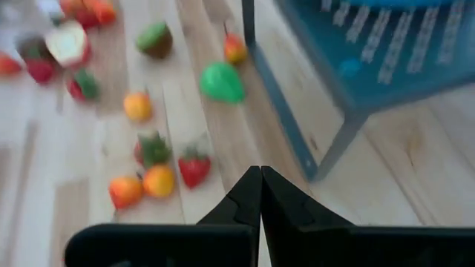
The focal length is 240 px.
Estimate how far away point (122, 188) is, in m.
0.23
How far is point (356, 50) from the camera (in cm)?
12.5
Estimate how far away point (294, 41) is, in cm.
33.0
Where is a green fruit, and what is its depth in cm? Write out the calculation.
Location: (220, 81)
Edges: (201, 77), (242, 85)
Span in the image = √((242 − 201)² + (85 − 77)²) = 42 px
Physical span ≈ 5.0 cm
Distance from the camera = focal length × physical span ÷ span in the image = 240 × 5.0 ÷ 42 = 28.6 cm
